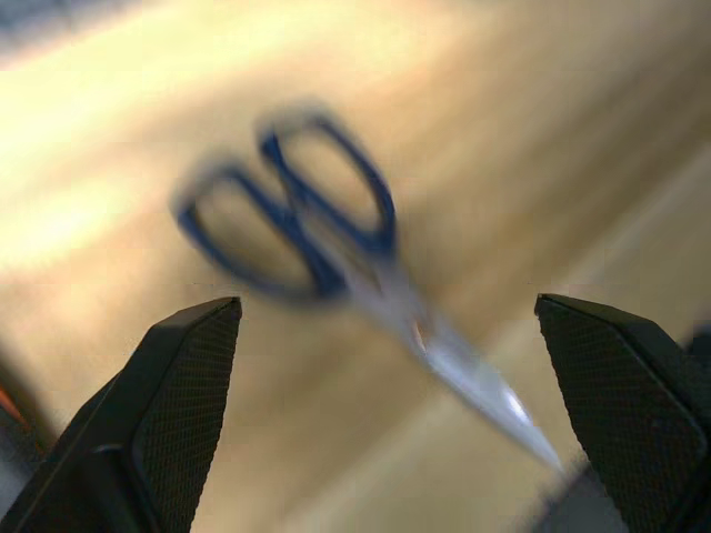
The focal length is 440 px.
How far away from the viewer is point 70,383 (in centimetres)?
15.6

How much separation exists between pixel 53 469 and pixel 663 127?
34.0 centimetres

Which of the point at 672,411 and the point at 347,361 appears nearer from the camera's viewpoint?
the point at 672,411

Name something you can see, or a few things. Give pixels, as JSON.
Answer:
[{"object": "scissors", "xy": [333, 251]}]

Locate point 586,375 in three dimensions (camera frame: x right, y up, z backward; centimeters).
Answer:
(4.4, -2.1, -8.3)

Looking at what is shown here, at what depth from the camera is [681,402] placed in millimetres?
60

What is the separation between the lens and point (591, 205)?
9.33 inches

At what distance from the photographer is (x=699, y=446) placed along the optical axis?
5.7 cm

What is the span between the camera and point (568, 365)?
9.1 cm

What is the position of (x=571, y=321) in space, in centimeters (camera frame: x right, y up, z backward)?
(4.4, -1.1, -8.8)

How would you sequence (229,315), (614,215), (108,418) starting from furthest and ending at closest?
(614,215), (229,315), (108,418)

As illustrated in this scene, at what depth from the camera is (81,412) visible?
6.4 cm

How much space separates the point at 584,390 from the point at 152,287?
151 millimetres

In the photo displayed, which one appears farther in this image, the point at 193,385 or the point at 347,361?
the point at 347,361

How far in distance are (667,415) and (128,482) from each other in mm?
75

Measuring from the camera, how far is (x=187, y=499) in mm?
71

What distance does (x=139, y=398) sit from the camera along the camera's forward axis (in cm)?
6.2

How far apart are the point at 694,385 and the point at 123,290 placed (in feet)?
0.572
